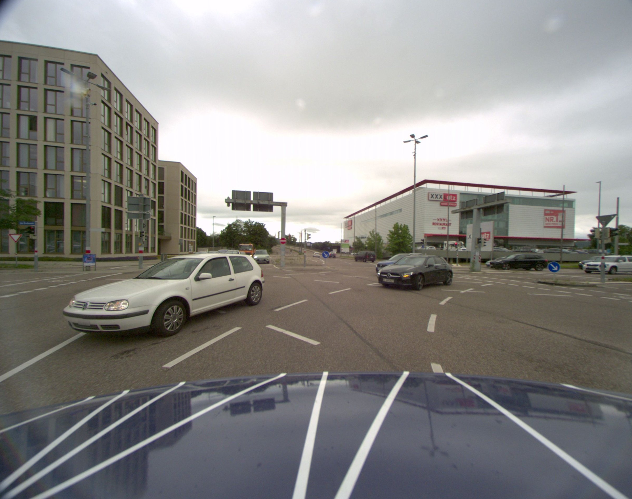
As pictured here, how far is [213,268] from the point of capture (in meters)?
5.79

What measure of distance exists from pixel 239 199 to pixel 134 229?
97.8ft

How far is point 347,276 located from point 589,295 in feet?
37.0

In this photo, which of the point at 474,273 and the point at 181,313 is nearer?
the point at 181,313

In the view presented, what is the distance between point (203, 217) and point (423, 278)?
2730 inches

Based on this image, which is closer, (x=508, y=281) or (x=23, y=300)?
(x=23, y=300)

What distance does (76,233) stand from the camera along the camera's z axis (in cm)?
3252

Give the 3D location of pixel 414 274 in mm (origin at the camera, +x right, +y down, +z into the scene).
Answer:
(4075, 1055, 9686)

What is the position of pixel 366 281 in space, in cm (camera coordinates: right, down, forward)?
(275, 177, 1274)

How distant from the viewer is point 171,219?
60403 mm

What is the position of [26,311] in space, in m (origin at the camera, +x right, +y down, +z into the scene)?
(-7.79, 1.68, 6.77)

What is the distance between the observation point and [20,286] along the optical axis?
1115cm

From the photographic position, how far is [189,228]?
2707 inches

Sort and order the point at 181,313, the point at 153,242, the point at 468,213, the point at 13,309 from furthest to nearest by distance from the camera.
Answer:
the point at 153,242, the point at 468,213, the point at 13,309, the point at 181,313

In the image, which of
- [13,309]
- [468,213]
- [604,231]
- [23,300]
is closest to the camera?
[13,309]

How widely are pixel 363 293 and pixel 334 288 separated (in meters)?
1.53

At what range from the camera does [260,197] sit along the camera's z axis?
22.1 m

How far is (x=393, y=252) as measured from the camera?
47.5m

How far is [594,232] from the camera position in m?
13.2

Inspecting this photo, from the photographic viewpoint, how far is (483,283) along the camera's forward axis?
1294cm

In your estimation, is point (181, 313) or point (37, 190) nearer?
point (181, 313)

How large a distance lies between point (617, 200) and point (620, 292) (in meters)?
38.8

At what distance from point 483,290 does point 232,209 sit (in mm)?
19465
